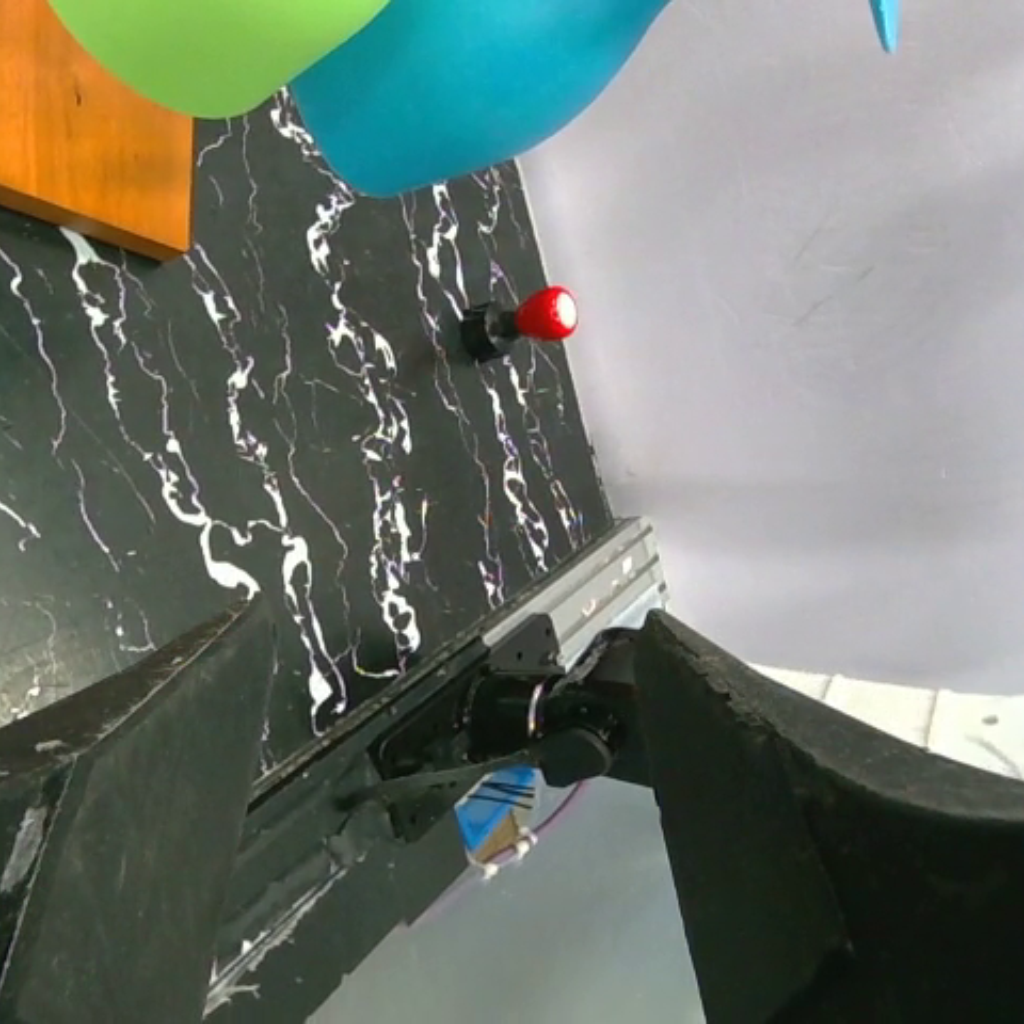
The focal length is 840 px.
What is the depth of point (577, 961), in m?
0.635
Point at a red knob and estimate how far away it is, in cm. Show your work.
Pixel: (549, 318)
Opposite edges: (517, 313), (577, 313)
Span in pixels = 577 - 517 = 60 px
Actual span ≈ 4.0 cm
Depth = focal length · actual span / span in pixels = 840 · 4.0 / 60 = 56.0 cm
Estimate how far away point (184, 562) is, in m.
0.409
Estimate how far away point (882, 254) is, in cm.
57.7
